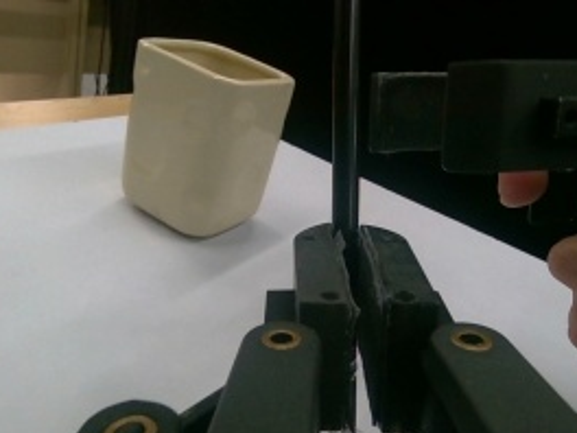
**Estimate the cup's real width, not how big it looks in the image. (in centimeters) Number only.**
9.5

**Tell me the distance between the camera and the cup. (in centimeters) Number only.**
26.8

